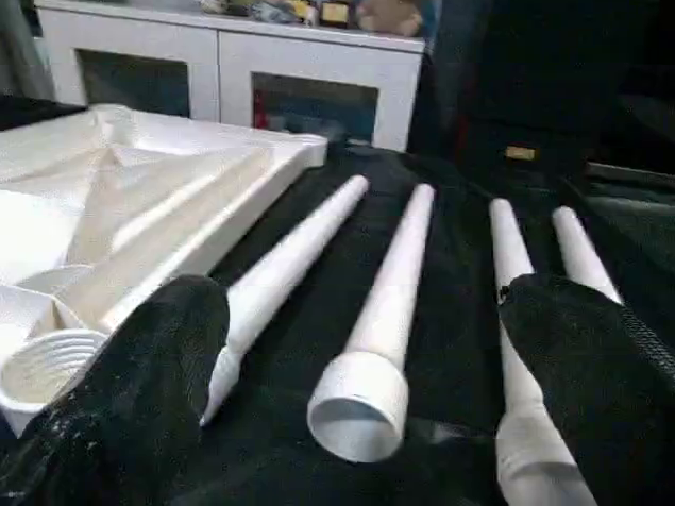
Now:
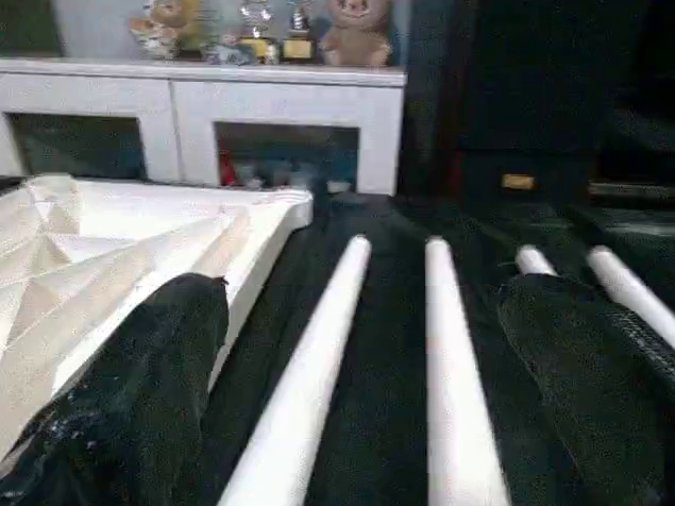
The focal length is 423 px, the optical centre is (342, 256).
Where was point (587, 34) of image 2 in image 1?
[601, 19]
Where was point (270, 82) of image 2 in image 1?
[305, 40]
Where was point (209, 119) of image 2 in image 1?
[249, 69]
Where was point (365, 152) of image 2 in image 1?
[382, 112]
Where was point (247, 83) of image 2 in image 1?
[284, 39]
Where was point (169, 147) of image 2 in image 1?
[211, 91]
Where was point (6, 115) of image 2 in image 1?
[75, 51]
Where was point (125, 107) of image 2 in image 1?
[177, 52]
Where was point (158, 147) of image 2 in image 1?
[202, 90]
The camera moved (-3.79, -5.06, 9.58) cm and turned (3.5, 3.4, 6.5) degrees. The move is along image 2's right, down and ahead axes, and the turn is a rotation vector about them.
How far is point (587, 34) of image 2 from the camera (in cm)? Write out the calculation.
In image 1: (601, 19)
Lens distortion: small
Without the rotation = (601, 19) rotated by (-3.5, -3.4, -6.5) degrees = (535, 34)
Disparity in x = 535 - 587 = -52 px
Pixels from centre = 535 - 342 = 193 px
Depth = (focal length · move right - pixels from centre · move ahead) / disparity = (423 · (-3.79) - 193 · 9.58) / (-52) = (-1603.17 - 1848.94) / (-52) = -3452.11 / (-52) = 66.4 cm
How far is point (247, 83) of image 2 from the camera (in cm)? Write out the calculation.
In image 1: (284, 39)
Lens distortion: small
Without the rotation = (284, 39) rotated by (-3.5, -3.4, -6.5) degrees = (238, 78)
Disparity in x = 238 - 247 = -9 px, too small to triangulate
Estimated depth ≈ 68.6 cm
